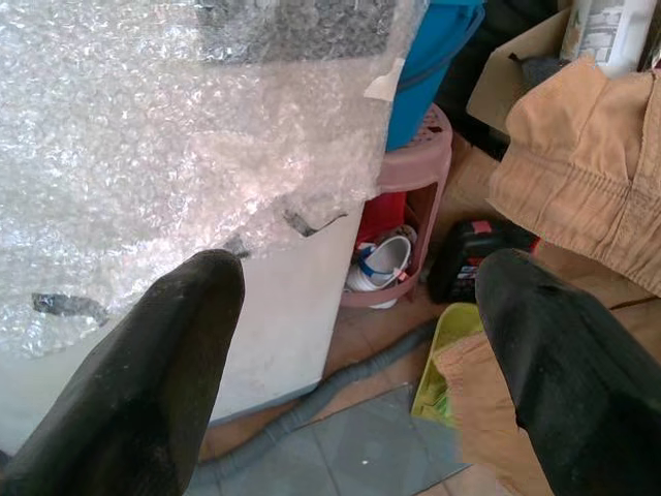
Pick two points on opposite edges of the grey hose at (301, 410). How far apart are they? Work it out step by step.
True size: about 56.7 cm
Edge pixels: (217, 470), (434, 319)
Size in the image = sqrt((434 - 217)^2 + (470 - 319)^2) = 264 px
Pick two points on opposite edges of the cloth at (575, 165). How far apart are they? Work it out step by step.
True size: about 9.7 cm
Edge pixels: (575, 62), (575, 251)
Size in the image = 251 - 62 = 189 px
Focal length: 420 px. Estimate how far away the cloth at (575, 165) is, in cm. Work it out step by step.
Distance = focal length * true size / size in the image = 420 * 9.7 / 189 = 21.6 cm
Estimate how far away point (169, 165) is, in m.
0.31
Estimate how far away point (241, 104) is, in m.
0.31
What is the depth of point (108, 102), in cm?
27.7
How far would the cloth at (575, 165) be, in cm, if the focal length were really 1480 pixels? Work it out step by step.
Distance = focal length * true size / size in the image = 1480 * 9.7 / 189 = 76.0 cm
